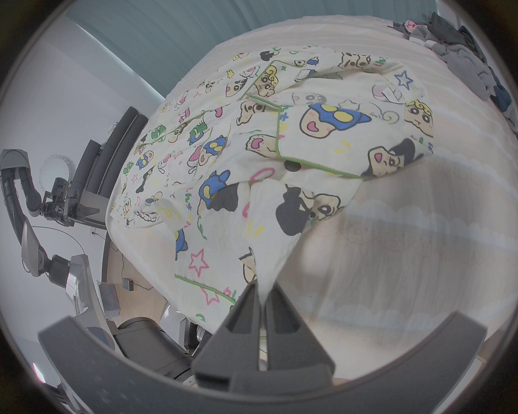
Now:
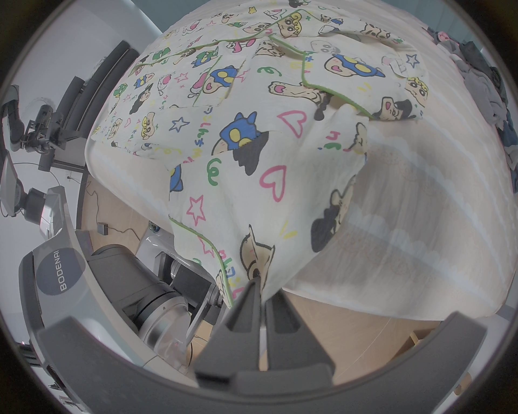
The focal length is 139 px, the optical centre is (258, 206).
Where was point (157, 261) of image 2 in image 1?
[182, 326]
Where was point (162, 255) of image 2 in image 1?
[186, 320]
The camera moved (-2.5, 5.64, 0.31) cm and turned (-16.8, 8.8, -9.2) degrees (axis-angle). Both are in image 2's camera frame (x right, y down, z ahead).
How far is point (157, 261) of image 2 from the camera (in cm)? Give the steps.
Same point in image 1: (182, 326)
Lens distortion: too large to triangulate
Depth by eye ≈ 34.0 cm
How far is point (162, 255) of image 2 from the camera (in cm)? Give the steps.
Same point in image 1: (186, 320)
Lens distortion: too large to triangulate
Depth by eye ≈ 33.7 cm
